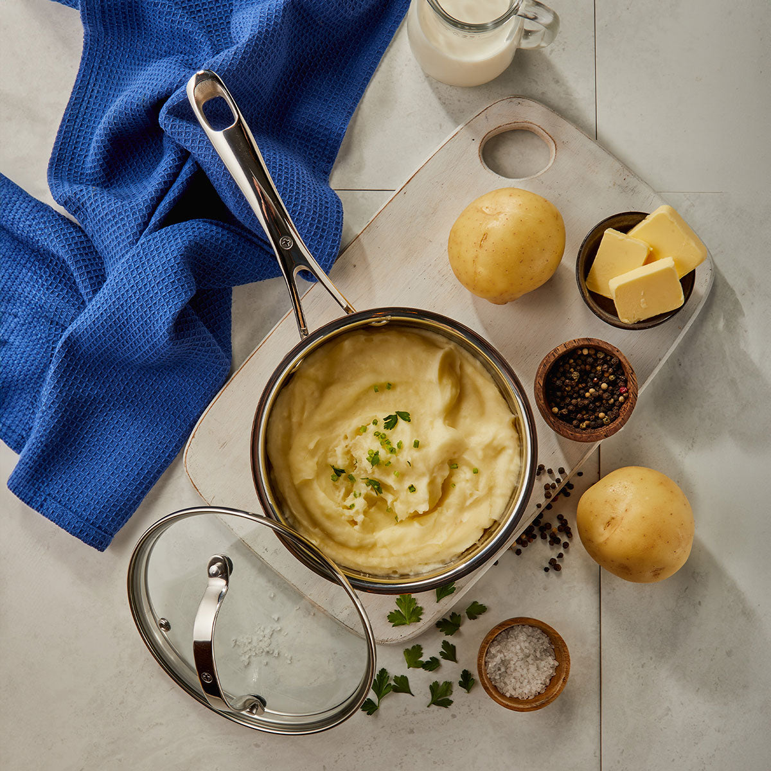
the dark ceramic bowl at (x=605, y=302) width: 7.9cm
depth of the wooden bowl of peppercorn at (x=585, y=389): 67.8cm
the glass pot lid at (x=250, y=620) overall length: 16.9cm
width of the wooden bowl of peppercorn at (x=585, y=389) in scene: 7.0cm
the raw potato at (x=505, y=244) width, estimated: 8.0cm
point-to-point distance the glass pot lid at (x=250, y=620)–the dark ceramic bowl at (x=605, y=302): 32.1cm
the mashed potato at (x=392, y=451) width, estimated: 16.0cm
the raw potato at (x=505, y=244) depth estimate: 64.7cm
